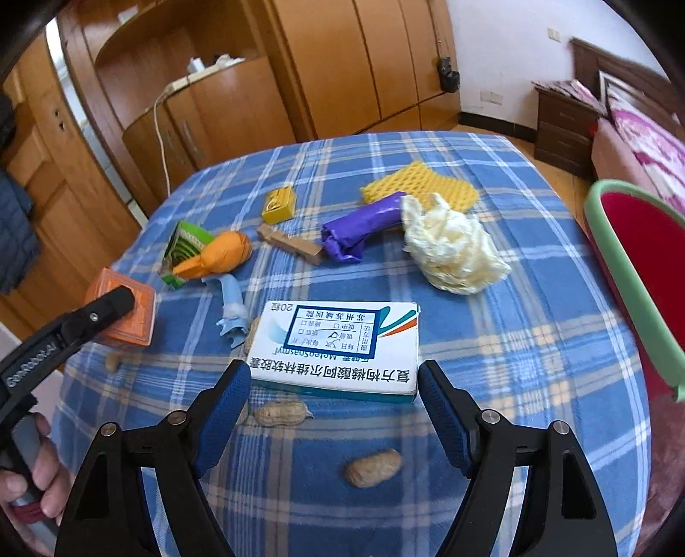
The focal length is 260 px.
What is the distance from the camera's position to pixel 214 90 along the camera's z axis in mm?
537

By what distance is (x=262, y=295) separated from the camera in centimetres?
18.7

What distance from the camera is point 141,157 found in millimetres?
696

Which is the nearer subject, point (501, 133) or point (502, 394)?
point (502, 394)

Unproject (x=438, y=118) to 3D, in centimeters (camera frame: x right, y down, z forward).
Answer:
(65.6, -113.1, 134.6)

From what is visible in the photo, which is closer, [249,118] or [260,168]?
[260,168]

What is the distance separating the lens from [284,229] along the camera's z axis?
23.1 cm

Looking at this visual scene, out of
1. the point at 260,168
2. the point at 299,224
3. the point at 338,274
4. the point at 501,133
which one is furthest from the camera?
the point at 501,133

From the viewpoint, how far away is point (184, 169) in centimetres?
68.8

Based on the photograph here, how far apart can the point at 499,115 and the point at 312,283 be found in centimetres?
219.3

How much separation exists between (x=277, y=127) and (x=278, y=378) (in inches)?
33.85

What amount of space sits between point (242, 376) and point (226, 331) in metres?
0.06

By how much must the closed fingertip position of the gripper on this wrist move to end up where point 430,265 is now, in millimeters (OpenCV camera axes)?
(54, -53, 21)

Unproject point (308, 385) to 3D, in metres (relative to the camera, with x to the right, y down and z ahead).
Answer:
(-0.013, 0.044, 0.119)

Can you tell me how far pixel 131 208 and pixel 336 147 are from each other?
3.388 feet

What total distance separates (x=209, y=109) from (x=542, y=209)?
82.4cm

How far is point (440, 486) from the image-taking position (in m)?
0.09

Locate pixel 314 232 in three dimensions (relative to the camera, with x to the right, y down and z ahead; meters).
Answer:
(-0.018, -0.051, 0.219)

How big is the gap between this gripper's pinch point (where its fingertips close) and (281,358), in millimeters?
29

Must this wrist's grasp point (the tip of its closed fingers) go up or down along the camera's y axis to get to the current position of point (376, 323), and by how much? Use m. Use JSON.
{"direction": "up", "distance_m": 0.021}

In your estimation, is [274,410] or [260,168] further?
[260,168]

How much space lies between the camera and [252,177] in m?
0.33

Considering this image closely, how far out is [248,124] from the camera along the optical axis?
2.190 ft

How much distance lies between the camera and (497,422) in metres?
0.07

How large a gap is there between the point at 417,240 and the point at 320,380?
8.7 cm

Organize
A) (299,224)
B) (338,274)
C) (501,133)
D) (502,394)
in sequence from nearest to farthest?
1. (502,394)
2. (338,274)
3. (299,224)
4. (501,133)

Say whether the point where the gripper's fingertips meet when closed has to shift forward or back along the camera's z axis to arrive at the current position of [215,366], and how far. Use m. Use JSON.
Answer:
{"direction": "forward", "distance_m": 0.029}
